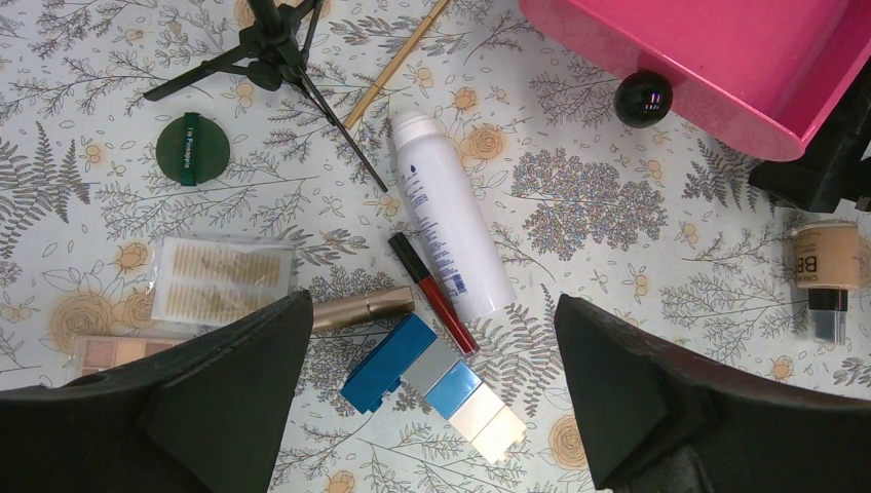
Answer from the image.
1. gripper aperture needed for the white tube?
0.043 m wide.
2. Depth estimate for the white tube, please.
0.296 m from the camera.
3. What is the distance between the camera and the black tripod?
The camera is 0.267 m from the black tripod.
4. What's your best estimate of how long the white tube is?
It's about 0.151 m long.
